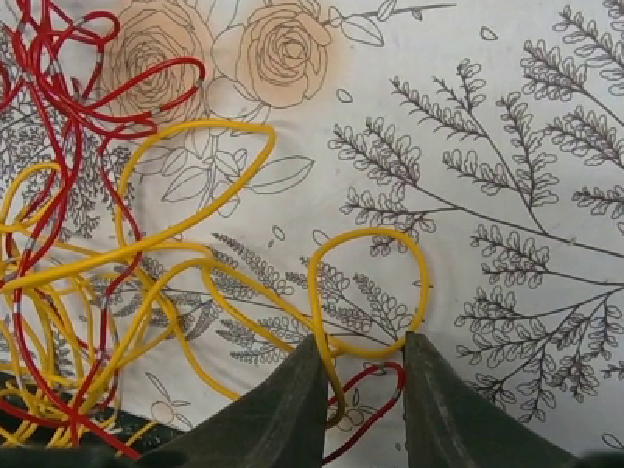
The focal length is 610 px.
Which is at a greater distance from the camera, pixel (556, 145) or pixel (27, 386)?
Pixel (27, 386).
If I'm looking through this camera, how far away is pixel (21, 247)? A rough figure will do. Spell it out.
Two hundred twelve millimetres.
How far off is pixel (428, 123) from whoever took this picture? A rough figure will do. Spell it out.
One hundred forty-five millimetres.
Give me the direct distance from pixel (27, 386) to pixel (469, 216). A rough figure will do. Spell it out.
One hundred sixty-nine millimetres.
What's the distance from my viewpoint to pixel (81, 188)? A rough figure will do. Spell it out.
One hundred ninety-eight millimetres.
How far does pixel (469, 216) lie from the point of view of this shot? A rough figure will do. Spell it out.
One hundred forty-four millimetres.
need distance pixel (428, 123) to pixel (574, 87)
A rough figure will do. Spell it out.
Thirty-four millimetres.
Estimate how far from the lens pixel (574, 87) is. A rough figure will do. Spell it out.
One hundred thirty millimetres.
